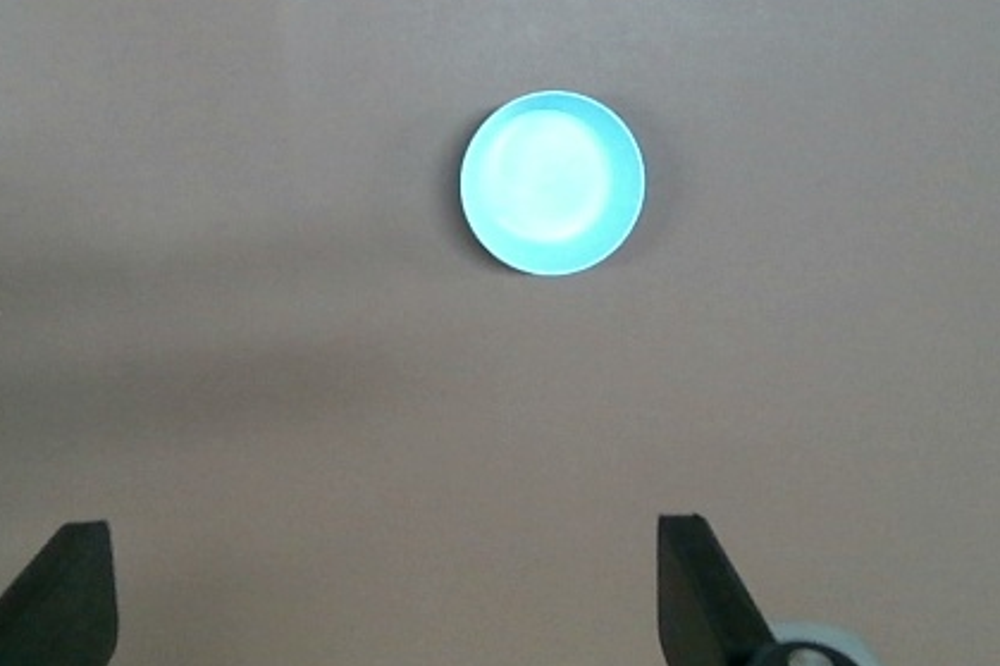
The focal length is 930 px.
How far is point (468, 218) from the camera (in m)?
0.614
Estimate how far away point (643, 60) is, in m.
0.629
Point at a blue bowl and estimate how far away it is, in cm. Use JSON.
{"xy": [552, 182], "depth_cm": 63.9}
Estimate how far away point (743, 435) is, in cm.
66.3
